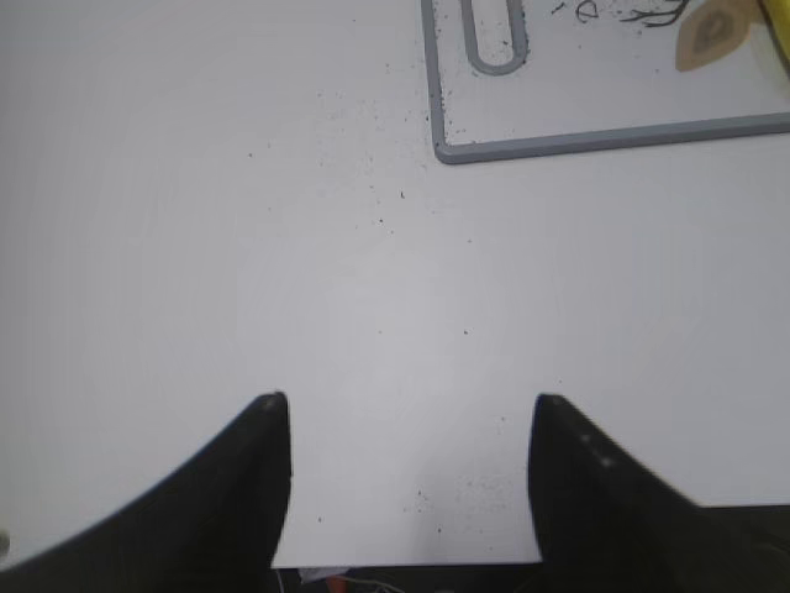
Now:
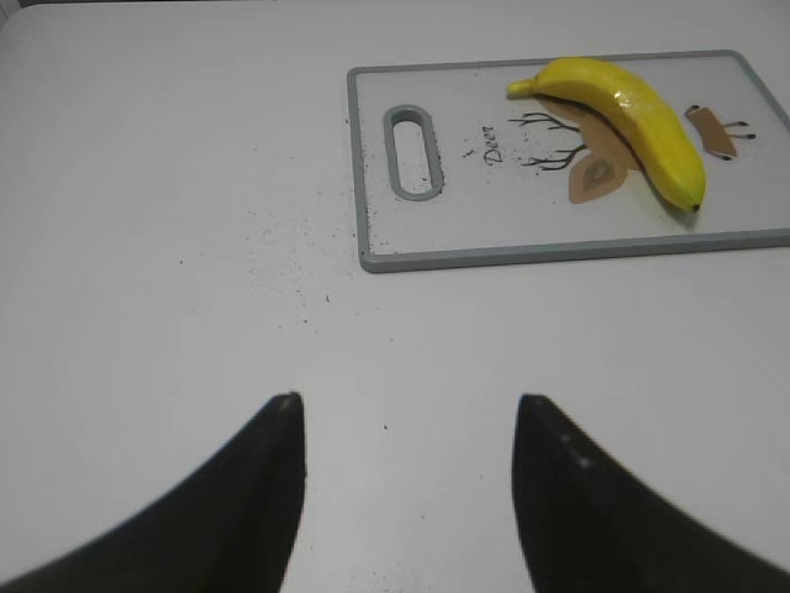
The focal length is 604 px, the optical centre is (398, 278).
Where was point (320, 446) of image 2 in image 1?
[402, 351]
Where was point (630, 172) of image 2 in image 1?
[752, 27]
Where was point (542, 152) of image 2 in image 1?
[647, 2]
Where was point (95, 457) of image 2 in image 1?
[196, 358]
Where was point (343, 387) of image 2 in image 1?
[422, 292]
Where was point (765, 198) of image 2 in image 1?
out of view
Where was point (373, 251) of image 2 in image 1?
[448, 141]
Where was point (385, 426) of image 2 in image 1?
[465, 333]
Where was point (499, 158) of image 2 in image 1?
[594, 13]
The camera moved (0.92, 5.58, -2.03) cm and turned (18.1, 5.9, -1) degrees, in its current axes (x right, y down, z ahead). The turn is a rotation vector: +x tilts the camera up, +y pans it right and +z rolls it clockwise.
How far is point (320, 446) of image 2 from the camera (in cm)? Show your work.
Match in image 1: (402, 351)
Lens distortion: small
With the camera's turn undone = (402, 351) rotated by (-18.1, -5.9, 1) degrees = (333, 560)
Parallax in y = 560 - 446 = 114 px
Pixels from centre = 560 - 278 = 282 px
Depth = (focal length * move down - pixels from centre * move ahead) / parallax = (604 * 5.58 - 282 * (-2.03)) / 114 = (3370.32 - (-572.46)) / 114 = 3942.78 / 114 = 34.6 cm
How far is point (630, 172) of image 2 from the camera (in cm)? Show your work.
Match in image 1: (752, 27)
Lens distortion: small
With the camera's turn undone = (752, 27) rotated by (-18.1, -5.9, 1) degrees = (654, 243)
Parallax in y = 243 - 172 = 71 px
Pixels from centre = 243 - 278 = -35 px
Depth = (focal length * move down - pixels from centre * move ahead) / parallax = (604 * 5.58 - (-35) * (-2.03)) / 71 = (3370.32 - 71.05) / 71 = 3299.27 / 71 = 46.5 cm
